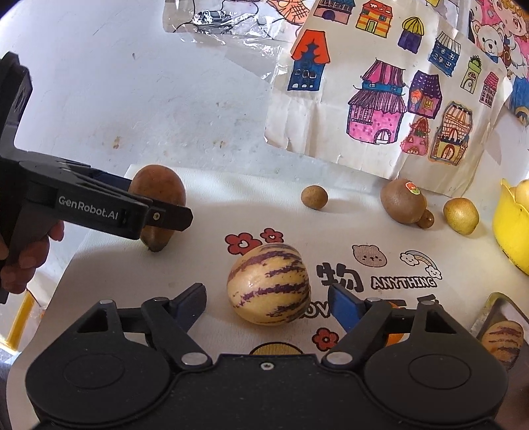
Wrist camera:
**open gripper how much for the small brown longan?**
3.0cm.

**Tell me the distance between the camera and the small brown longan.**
26.7cm.

